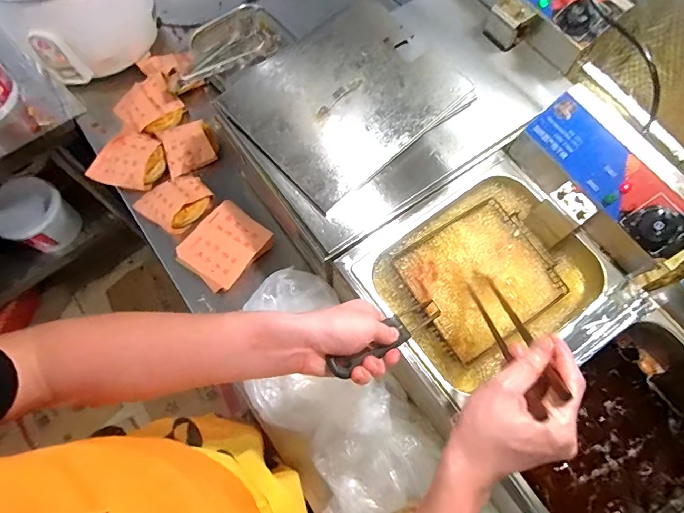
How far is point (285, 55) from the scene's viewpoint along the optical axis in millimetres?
657

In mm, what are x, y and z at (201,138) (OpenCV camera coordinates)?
(-274, -231, 796)

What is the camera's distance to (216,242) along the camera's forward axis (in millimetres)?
736

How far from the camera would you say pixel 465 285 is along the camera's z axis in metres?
0.587

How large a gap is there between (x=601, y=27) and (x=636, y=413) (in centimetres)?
57.7

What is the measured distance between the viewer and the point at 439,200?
619mm

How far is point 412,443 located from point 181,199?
578mm

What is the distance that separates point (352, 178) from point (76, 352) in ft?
1.309

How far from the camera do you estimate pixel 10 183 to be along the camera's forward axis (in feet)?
3.573

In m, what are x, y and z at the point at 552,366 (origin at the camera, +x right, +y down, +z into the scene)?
(0.182, 0.095, 0.343)

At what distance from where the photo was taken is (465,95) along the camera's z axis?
63.2 centimetres

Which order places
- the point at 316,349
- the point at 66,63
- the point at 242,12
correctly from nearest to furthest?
the point at 316,349
the point at 66,63
the point at 242,12

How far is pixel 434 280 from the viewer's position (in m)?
0.598

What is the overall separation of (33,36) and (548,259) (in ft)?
3.137

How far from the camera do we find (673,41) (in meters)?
0.638

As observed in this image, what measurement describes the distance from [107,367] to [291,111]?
0.433m

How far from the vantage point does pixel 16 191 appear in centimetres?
108.6

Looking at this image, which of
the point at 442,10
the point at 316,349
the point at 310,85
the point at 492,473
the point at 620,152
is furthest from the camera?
the point at 442,10

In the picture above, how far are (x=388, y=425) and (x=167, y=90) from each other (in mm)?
781

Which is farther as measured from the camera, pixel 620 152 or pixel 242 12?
pixel 242 12

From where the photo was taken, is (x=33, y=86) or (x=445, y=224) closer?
(x=445, y=224)

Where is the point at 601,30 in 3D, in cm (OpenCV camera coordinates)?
(39.8, -34.6, 60.8)

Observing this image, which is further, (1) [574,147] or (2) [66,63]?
(2) [66,63]
